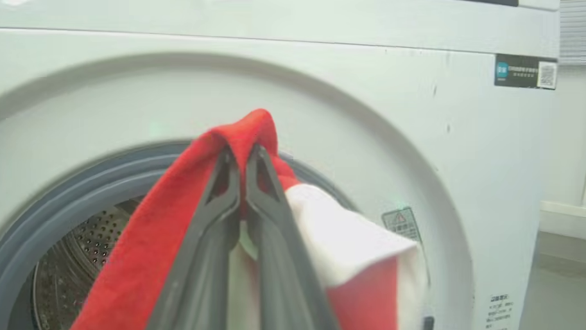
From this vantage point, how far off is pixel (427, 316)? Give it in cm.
32.4 cm
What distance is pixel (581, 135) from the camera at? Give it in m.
1.835 m
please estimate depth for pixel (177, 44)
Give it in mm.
191 mm
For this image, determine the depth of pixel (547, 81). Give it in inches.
11.1 in
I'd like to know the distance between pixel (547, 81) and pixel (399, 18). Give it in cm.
14.8 cm
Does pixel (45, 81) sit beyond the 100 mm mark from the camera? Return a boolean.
true
